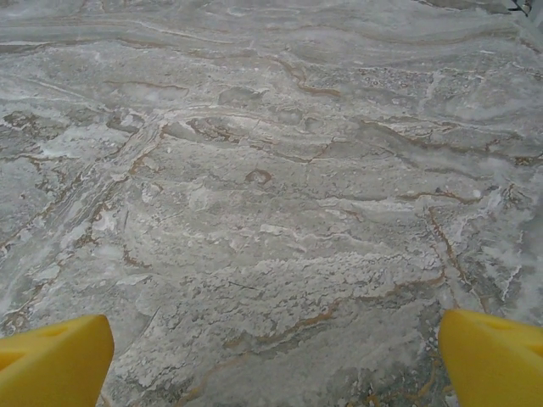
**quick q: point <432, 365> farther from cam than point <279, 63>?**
no

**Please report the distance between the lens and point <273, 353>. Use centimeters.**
It's about 13.8 cm away.

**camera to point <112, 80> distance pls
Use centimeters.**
Depth: 25.2 cm.

